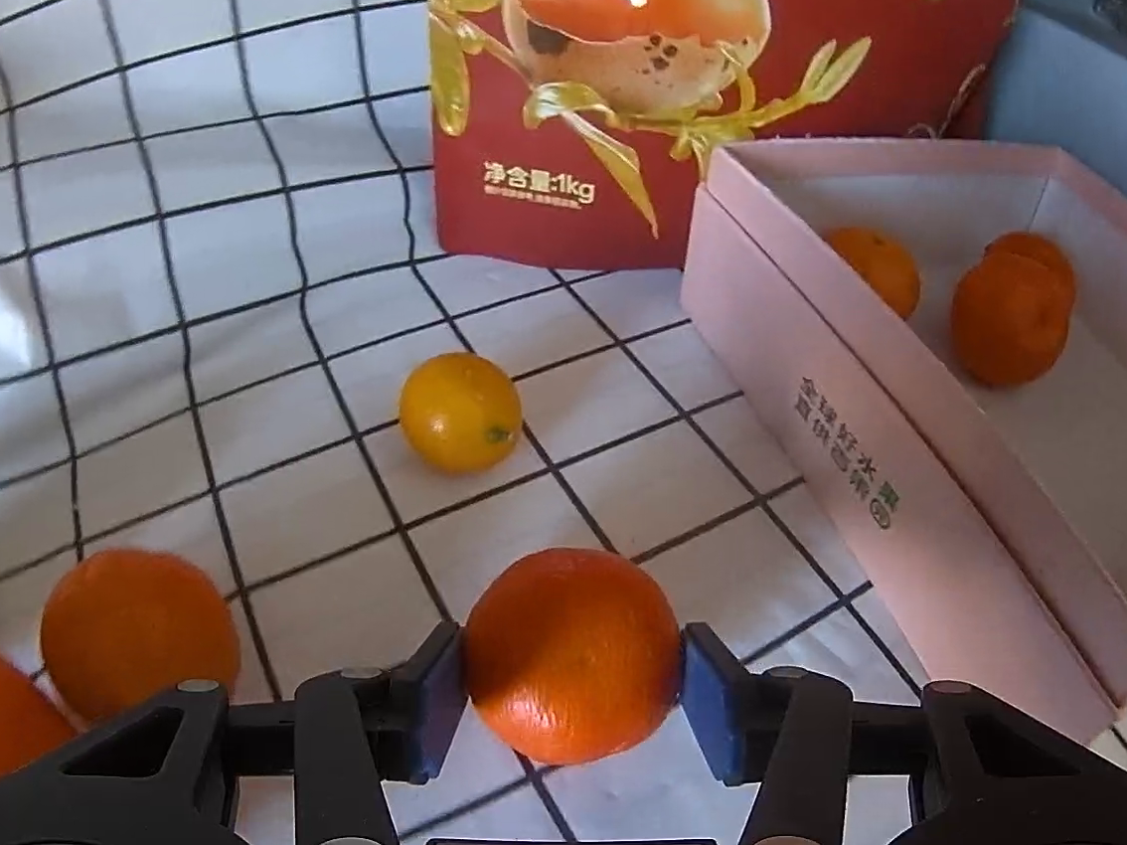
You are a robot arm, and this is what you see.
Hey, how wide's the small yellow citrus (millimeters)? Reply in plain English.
Just about 34 millimeters.

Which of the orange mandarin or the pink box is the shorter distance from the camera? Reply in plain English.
the orange mandarin

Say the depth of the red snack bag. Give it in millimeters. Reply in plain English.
The depth is 210 millimeters.

